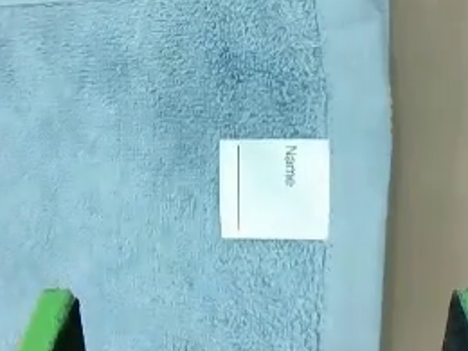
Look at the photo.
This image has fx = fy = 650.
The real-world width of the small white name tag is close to 3.5 centimetres.
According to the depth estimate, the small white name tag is 20.7 centimetres from the camera.
